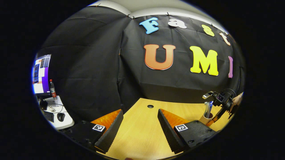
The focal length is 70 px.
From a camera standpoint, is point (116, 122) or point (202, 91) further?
point (202, 91)

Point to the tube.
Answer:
(208, 109)

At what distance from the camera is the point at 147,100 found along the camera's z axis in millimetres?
664

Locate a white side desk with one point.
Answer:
(57, 117)

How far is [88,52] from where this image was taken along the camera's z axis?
446 mm

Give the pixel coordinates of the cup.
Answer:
(203, 120)

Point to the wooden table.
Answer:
[138,141]

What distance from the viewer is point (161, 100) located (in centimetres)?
64.5

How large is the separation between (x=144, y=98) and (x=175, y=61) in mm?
495

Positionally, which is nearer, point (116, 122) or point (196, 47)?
point (116, 122)

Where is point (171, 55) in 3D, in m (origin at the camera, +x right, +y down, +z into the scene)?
(0.253, -0.263, 0.550)

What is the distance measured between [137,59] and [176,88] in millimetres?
472

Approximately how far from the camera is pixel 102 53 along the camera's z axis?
538mm

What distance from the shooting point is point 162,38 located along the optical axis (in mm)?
572

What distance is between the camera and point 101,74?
0.567m

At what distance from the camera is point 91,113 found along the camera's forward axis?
1.645ft

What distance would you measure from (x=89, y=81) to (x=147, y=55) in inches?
23.12

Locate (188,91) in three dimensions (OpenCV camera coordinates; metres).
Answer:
(0.408, 0.096, 0.525)

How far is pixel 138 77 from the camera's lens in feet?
2.167

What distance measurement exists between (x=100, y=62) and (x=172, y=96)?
2.453 feet
